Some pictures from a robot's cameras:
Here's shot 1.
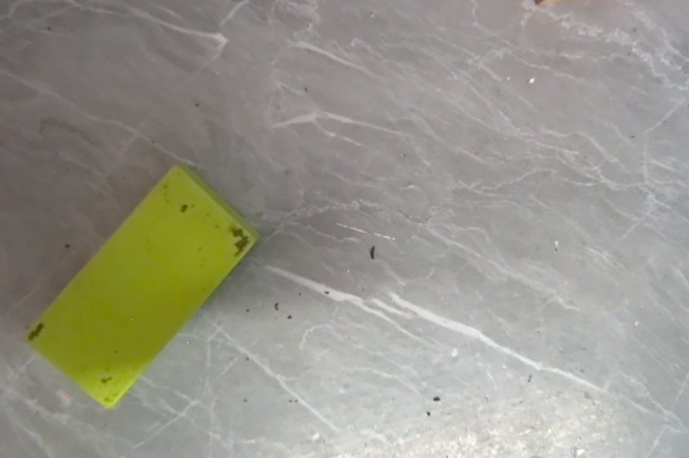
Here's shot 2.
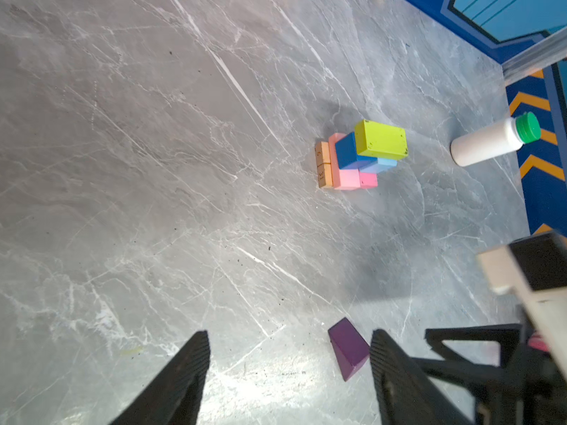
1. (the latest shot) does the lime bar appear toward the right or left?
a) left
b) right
b) right
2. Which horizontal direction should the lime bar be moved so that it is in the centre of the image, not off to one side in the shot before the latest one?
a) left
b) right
b) right
